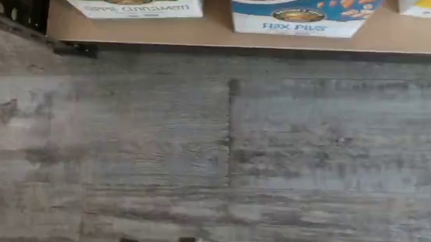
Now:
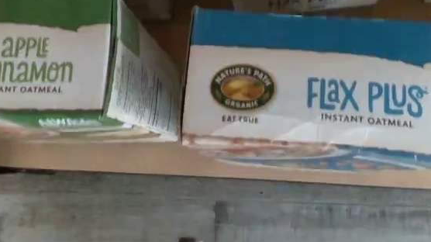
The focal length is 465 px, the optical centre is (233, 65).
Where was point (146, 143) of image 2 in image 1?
[176, 20]
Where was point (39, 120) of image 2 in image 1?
out of view
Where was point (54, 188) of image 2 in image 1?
[96, 70]
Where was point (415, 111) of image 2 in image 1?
out of view
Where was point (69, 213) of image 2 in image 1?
[109, 90]
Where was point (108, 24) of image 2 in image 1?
out of view
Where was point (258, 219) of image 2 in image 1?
[264, 91]
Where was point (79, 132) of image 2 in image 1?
out of view
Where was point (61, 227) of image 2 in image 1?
[103, 101]
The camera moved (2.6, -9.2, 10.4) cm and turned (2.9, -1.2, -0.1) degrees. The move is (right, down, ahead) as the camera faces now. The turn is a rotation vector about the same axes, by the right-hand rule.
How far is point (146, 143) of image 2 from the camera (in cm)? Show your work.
In image 1: (176, 20)
Lens distortion: small
Corrected for the turn = (176, 20) rotated by (-2.9, 1.2, 0.1) degrees = (186, 44)
Shift in y = 44 - 143 = -99 px
Pixels from centre = 44 - 65 = -21 px
Depth = (focal length * move down - pixels from centre * move ahead) / shift = (465 * (-9.2) - (-21) * 10.4) / (-99) = (-4278 - (-218.4)) / (-99) = -4059.6 / (-99) = 41.0 cm
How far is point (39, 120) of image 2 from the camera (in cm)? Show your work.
In image 1: out of view, so can't triangulate
Depth by eye: about 22.1 cm
